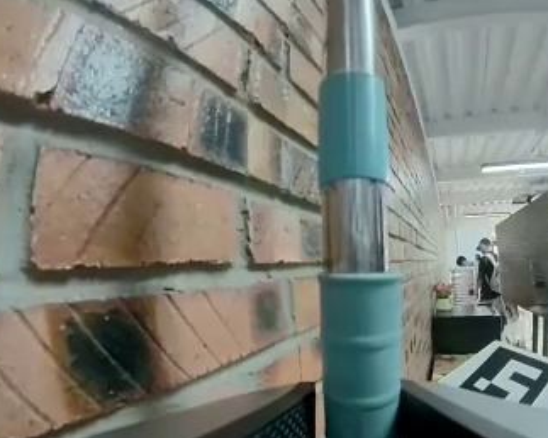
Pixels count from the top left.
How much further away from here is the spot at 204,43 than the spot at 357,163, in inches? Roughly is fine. Around 4 inches
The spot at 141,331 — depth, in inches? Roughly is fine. Around 5 inches
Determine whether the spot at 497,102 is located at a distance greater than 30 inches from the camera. Yep
